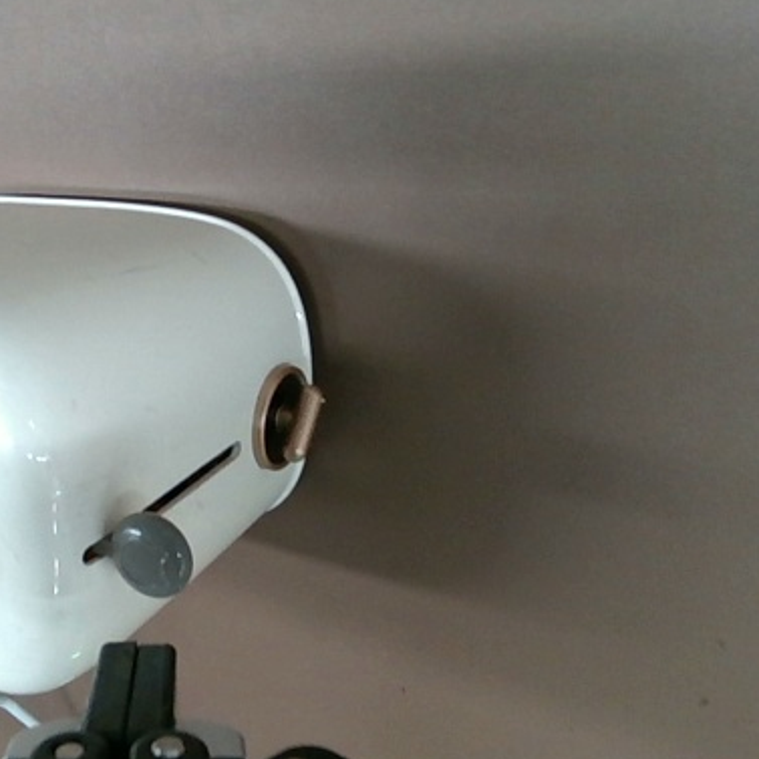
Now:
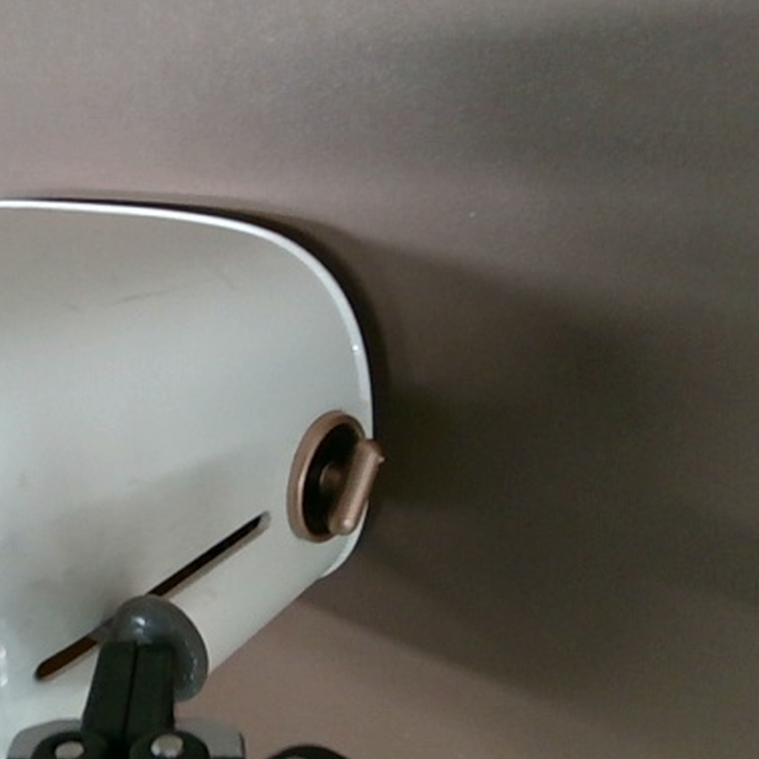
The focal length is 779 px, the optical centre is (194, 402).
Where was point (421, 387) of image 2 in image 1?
[349, 347]
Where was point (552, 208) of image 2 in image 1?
[448, 201]
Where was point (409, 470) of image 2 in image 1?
[340, 412]
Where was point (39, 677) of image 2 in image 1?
[85, 560]
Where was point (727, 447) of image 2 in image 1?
[577, 379]
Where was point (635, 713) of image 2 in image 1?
[519, 596]
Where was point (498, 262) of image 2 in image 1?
[407, 244]
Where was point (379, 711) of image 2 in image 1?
[317, 626]
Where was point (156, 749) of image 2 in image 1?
on the gripper
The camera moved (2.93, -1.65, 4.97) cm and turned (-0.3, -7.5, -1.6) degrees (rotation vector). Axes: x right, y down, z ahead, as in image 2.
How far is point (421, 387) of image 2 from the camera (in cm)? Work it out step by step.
Same point in image 1: (349, 347)
Lens distortion: small
With the camera's turn undone = (349, 347) rotated by (0.3, 7.5, 1.6) degrees = (460, 347)
Parallax in y = 347 - 387 = -40 px
Pixels from centre = 347 - 402 = -55 px
Depth = (focal length * move down - pixels from centre * move ahead) / parallax = (779 * (-1.65) - (-55) * 4.97) / (-40) = (-1285.35 - (-273.35)) / (-40) = -1012 / (-40) = 25.3 cm
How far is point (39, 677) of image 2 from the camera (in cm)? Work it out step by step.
Same point in image 1: (85, 560)
Lens distortion: small
With the camera's turn undone = (85, 560) rotated by (0.3, 7.5, 1.6) degrees = (183, 553)
Parallax in x = 183 - 39 = 144 px
Pixels from centre = 183 - 194 = -11 px
Depth = (focal length * move right - pixels from centre * move ahead) / parallax = (779 * 2.93 - (-11) * 4.97) / 144 = (2282.47 - (-54.67)) / 144 = 2337.14 / 144 = 16.2 cm
